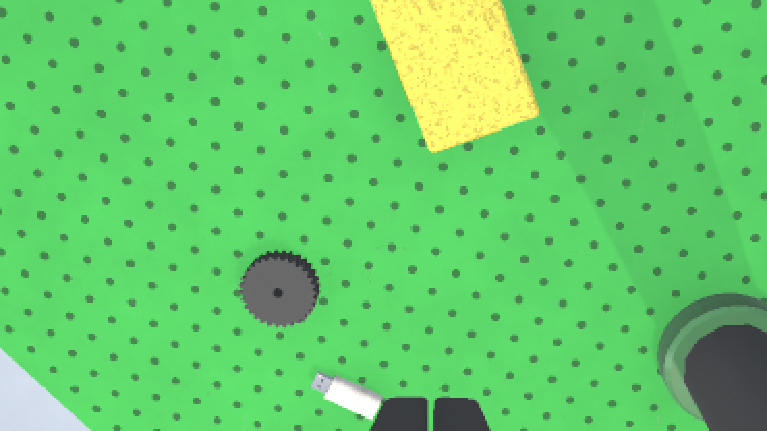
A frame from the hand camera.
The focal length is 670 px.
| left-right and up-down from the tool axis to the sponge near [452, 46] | 0.9 cm to the right, 0.7 cm up |
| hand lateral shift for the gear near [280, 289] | 10.5 cm to the left |
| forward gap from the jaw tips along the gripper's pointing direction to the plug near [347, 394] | 31.9 cm |
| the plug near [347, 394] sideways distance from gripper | 6.4 cm to the left |
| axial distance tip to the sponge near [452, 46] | 30.0 cm |
